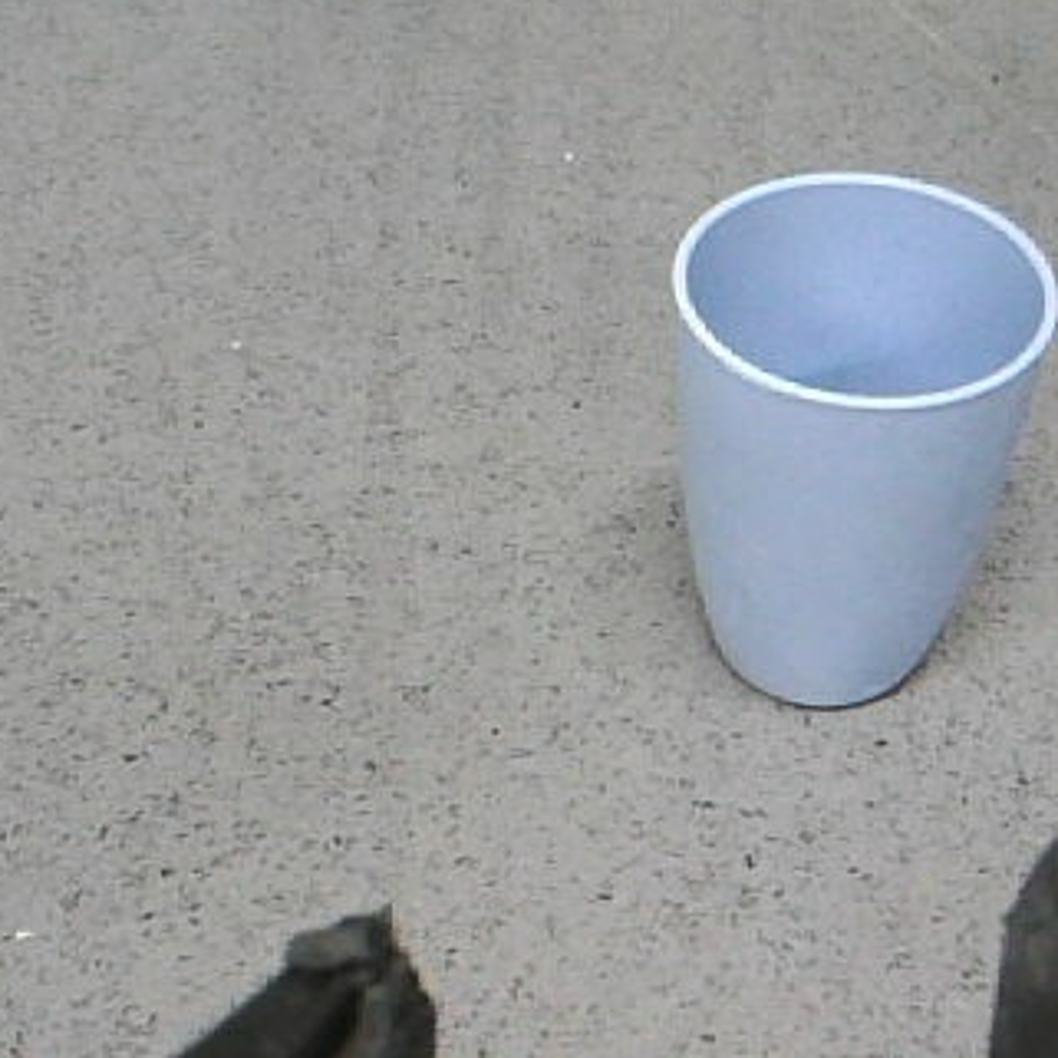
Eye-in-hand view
For my lab report, what is the width of the blue cup located at (868,318)? I need it in m.

0.068 m

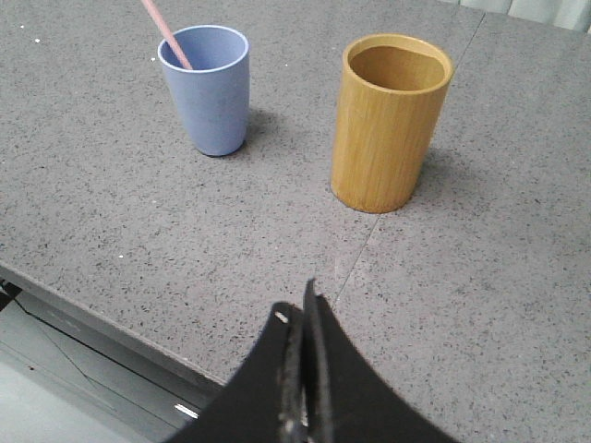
For my lab report, what is the width of the bamboo cylinder located at (397,76)? I need it in m.

0.076 m

